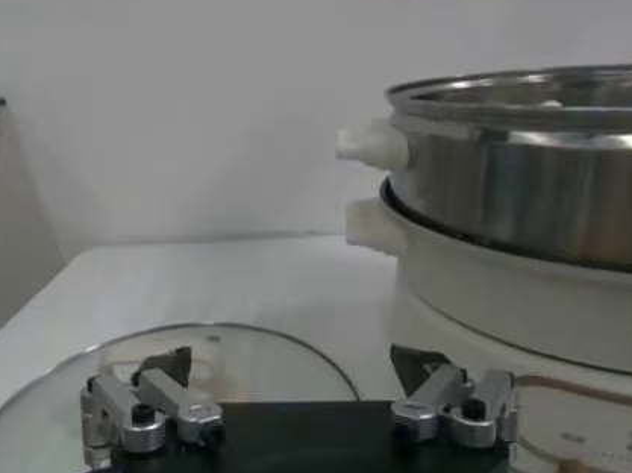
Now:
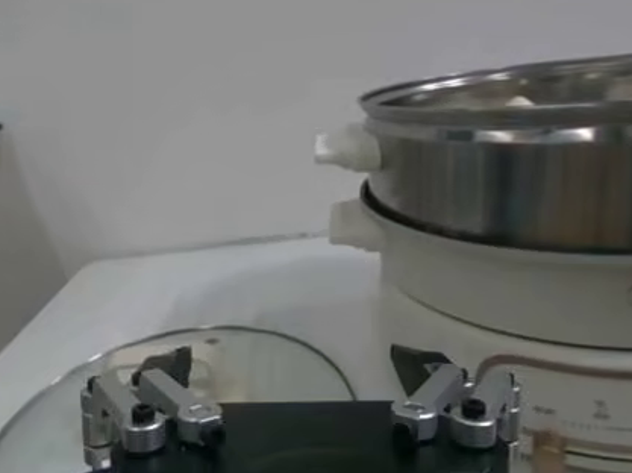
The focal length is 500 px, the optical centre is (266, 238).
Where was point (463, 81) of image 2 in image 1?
[498, 80]
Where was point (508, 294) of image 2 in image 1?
[542, 311]
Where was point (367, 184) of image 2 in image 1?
[388, 183]
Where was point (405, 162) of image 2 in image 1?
[434, 161]
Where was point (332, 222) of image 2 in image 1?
[349, 221]
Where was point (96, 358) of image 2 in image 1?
[92, 349]
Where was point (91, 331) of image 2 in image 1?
[87, 320]
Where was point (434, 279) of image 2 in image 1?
[459, 289]
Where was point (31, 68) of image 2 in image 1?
[39, 44]
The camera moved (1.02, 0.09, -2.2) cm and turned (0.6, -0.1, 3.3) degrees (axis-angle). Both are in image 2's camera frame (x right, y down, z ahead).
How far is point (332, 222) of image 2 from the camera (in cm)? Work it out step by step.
In image 1: (349, 221)
Lens distortion: small
Corrected for the turn = (349, 221) rotated by (-0.6, 0.1, -3.3) degrees = (349, 221)
Shift in x = 349 - 332 = 17 px
Pixels from centre = 349 - 266 = 83 px
Depth = (focal length · move right - pixels from centre · move ahead) / shift = (500 · 1.02 - 83 · (-2.2)) / 17 = (510 - (-182.6)) / 17 = 692.6 / 17 = 40.7 cm
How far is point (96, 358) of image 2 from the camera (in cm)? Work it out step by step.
In image 1: (92, 349)
Lens distortion: small
Corrected for the turn = (92, 349) rotated by (-0.6, 0.1, -3.3) degrees = (99, 364)
Shift in y = 364 - 358 = 6 px, too small to triangulate
Estimated depth ≈ 49.1 cm
